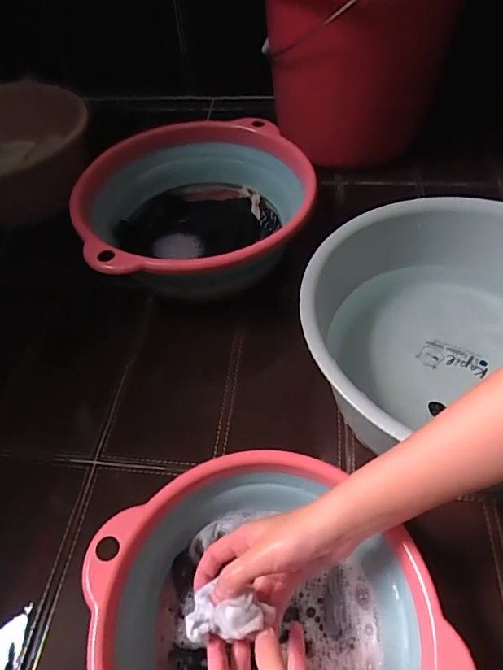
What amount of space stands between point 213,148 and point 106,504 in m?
0.603

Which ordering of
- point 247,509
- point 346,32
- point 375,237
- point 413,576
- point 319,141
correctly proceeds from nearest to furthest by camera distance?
point 413,576 → point 247,509 → point 375,237 → point 346,32 → point 319,141

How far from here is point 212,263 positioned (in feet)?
1.897

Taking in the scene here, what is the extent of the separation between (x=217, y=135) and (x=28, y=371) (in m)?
0.514

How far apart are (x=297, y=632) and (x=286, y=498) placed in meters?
0.129

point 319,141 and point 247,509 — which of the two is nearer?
point 247,509

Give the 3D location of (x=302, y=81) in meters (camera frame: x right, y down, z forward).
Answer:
(0.097, -0.483, 0.867)

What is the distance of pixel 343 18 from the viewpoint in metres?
0.674

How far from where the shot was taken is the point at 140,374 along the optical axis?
0.734 m

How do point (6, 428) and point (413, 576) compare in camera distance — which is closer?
point (413, 576)

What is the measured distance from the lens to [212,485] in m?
0.448

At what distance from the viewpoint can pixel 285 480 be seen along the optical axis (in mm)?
457

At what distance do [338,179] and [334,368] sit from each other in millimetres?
582

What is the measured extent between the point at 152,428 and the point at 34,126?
67.3 cm

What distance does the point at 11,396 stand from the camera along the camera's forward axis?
0.765 metres

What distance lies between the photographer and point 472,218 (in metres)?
0.605

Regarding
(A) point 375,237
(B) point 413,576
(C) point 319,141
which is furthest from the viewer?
(C) point 319,141

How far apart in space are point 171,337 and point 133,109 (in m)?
0.739

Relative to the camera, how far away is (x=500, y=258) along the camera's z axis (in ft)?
1.981

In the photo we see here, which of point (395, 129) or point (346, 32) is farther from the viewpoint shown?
point (395, 129)

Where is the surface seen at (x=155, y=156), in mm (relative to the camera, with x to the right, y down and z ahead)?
(-168, -310, 791)

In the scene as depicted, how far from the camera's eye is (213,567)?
15.05 inches

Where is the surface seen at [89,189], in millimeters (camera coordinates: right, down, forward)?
(-251, -224, 703)
